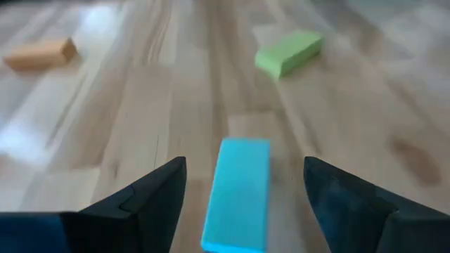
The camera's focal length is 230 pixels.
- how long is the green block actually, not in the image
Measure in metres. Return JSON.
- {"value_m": 0.068}
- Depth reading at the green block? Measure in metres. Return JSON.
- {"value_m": 0.205}
